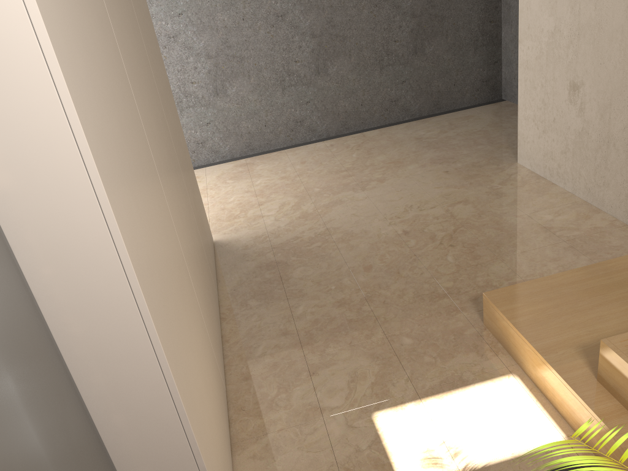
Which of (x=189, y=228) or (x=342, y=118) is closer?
(x=189, y=228)

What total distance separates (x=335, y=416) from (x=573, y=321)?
1042 millimetres

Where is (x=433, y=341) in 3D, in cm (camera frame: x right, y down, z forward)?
(55, 49, 251)

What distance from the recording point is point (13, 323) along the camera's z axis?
1.00 meters

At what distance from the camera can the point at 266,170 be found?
4.97 m

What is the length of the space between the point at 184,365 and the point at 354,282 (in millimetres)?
1613

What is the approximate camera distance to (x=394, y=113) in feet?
18.4

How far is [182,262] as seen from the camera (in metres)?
2.03

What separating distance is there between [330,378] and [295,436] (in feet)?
1.13

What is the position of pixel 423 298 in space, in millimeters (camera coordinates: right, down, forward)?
(567, 329, 2818)

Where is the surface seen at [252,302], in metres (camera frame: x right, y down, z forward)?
(-0.34, 0.37, 3.06)

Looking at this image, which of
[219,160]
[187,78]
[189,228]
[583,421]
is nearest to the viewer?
[583,421]

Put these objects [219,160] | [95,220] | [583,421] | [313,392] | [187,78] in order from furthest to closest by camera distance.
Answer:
[219,160]
[187,78]
[313,392]
[583,421]
[95,220]

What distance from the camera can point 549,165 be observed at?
3773mm

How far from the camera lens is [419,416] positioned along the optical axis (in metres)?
2.13

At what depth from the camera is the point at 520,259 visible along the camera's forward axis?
9.83ft

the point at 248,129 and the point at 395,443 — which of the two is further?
the point at 248,129

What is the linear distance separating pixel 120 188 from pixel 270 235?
2482 mm

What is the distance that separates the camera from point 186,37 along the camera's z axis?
4916mm

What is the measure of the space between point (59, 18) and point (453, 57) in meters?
4.98

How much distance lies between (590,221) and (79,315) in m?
2.97

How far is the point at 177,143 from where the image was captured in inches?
115
